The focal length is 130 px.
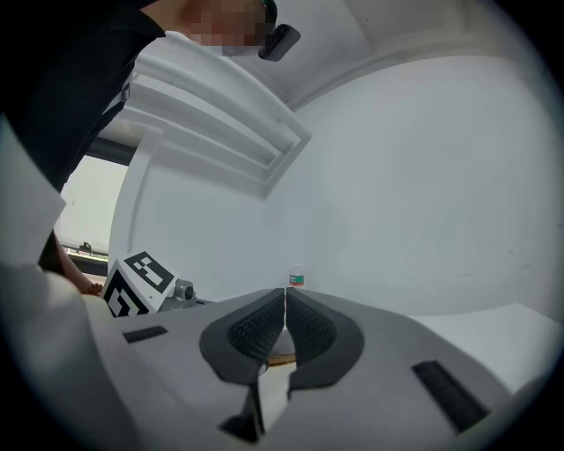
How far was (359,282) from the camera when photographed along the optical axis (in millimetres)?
584

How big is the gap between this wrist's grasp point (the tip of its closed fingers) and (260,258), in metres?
1.083

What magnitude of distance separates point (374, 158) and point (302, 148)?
1.928 ft

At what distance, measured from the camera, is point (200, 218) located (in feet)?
2.711

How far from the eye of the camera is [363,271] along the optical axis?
58.3cm

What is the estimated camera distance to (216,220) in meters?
0.907

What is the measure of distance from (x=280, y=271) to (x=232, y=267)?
367mm

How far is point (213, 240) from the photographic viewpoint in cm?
87.5

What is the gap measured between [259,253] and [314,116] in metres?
1.318

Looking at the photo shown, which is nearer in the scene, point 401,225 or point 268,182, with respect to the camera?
point 401,225

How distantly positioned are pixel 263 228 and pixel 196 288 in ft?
2.317

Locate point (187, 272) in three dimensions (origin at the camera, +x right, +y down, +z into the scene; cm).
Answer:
(-61.4, 30.7, 71.1)

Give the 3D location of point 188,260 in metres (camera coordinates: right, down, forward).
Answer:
(-0.612, 0.230, 0.729)

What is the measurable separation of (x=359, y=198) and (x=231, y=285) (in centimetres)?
103.2

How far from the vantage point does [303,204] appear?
0.916 m

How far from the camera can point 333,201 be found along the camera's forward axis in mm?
765

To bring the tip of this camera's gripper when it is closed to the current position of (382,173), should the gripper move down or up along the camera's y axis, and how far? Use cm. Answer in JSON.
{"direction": "up", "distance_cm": 32.3}

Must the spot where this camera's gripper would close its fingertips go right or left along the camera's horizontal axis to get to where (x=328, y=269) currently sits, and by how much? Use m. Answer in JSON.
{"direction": "right", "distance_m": 0.256}

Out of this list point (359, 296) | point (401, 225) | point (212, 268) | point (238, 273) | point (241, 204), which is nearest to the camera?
point (401, 225)

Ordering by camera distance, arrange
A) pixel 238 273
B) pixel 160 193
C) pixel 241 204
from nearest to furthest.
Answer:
pixel 160 193 → pixel 238 273 → pixel 241 204

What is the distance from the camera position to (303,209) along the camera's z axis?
90.9 centimetres

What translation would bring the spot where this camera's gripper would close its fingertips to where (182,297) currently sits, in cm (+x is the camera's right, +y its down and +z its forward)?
(-11.3, 3.4, 1.7)

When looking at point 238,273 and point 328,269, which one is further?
point 238,273

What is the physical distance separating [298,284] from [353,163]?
74.2 cm

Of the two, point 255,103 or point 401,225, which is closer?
point 401,225

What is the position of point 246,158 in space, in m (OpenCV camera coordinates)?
(-0.359, -0.628, 1.165)

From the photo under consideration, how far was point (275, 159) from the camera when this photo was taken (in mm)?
1244
